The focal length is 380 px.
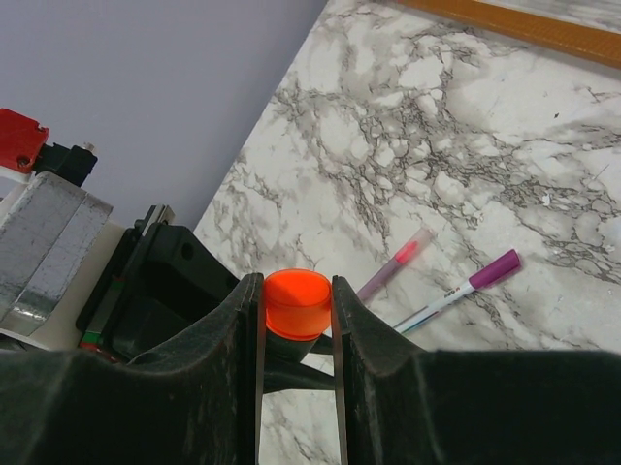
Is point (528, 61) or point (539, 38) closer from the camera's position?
point (539, 38)

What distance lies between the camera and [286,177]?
0.54 m

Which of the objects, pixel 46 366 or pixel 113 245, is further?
pixel 113 245

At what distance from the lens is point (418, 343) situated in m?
0.33

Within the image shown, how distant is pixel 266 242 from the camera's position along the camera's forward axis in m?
0.53

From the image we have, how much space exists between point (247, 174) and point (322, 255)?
0.24m

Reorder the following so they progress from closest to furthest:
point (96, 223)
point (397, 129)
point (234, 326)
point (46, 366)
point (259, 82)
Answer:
point (46, 366) < point (234, 326) < point (96, 223) < point (397, 129) < point (259, 82)

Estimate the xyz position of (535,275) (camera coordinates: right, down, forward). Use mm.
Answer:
(165, 30, 282)

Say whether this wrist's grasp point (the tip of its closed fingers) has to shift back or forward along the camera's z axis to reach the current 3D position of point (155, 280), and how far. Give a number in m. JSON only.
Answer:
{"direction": "forward", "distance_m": 0.021}

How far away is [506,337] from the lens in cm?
28.4

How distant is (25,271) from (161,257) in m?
0.06

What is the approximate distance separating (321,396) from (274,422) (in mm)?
80

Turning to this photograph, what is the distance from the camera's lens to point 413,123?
1.317 ft

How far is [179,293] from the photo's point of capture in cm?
18.1

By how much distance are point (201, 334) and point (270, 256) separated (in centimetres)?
42.9

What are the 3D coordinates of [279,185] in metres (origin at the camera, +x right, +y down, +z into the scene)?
(-0.048, -0.071, 0.542)

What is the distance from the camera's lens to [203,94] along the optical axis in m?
0.61

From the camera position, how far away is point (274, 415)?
0.43m

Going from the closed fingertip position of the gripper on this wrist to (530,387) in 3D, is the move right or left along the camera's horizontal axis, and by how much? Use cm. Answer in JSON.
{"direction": "right", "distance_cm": 2.4}

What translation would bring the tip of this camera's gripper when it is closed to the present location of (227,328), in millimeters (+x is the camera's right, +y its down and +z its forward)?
(-15, 3, -58)

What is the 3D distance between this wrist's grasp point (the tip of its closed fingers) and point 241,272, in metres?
0.42

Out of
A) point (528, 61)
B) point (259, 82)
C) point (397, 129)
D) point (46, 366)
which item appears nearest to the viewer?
point (46, 366)

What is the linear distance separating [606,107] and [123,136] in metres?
0.61

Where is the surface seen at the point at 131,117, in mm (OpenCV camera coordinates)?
(-281, -182, 583)

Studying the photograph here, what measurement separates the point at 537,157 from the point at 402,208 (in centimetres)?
12.6

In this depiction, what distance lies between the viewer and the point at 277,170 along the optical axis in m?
0.56

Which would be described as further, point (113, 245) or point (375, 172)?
point (375, 172)
